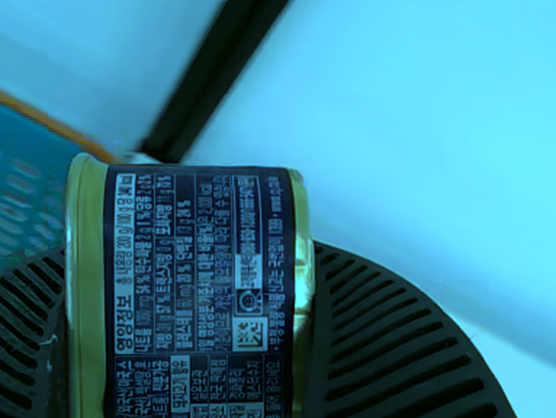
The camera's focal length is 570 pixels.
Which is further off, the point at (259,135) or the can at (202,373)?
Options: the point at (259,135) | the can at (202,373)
the point at (259,135)
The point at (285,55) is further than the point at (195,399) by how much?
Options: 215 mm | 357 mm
357 mm
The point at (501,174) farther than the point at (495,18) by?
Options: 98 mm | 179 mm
98 mm
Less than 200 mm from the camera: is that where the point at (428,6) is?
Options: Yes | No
No
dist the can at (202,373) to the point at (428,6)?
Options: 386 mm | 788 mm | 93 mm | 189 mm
386 mm
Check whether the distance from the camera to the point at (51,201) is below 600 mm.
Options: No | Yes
Yes
